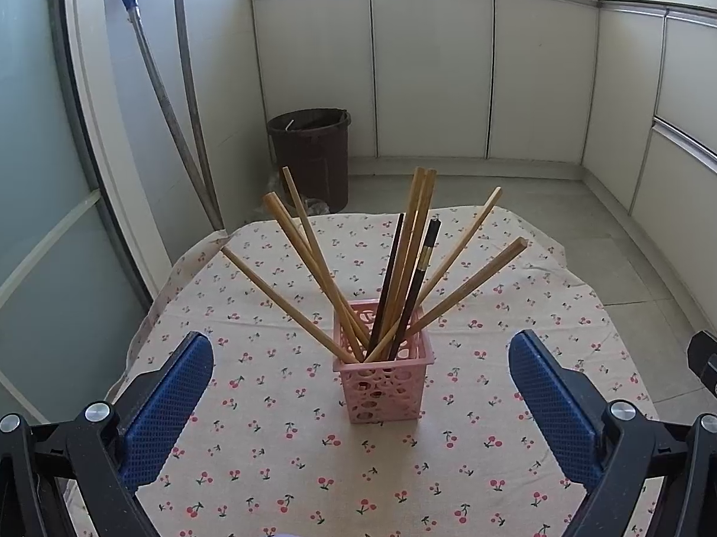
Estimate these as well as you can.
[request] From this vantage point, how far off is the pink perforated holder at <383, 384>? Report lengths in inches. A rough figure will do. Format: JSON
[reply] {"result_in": 11}
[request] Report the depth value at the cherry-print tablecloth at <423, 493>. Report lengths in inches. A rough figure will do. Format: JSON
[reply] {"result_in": 10}
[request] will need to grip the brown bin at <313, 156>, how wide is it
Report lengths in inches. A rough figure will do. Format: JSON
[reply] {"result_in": 9}
